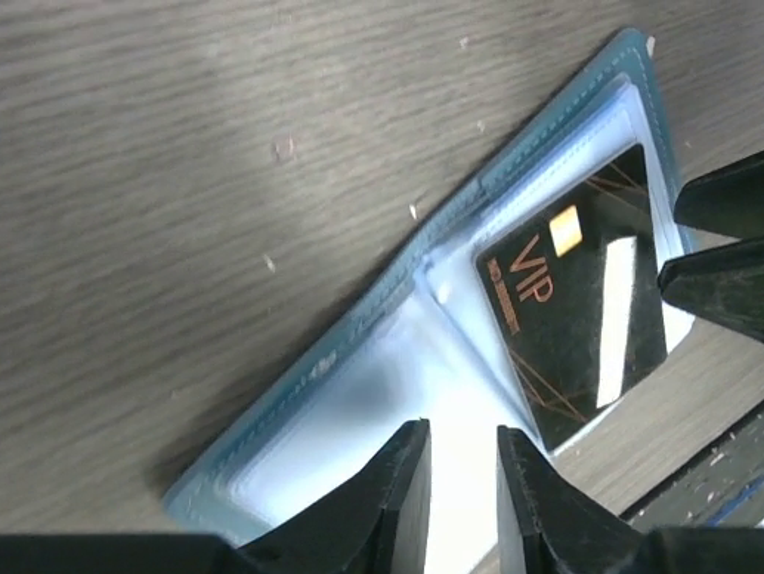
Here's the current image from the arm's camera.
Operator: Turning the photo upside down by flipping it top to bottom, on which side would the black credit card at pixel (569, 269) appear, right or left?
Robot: right
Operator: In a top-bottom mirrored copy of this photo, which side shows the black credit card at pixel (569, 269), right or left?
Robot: right
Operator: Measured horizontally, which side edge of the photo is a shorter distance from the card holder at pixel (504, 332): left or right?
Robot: right
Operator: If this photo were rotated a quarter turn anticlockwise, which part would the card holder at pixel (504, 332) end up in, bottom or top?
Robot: top
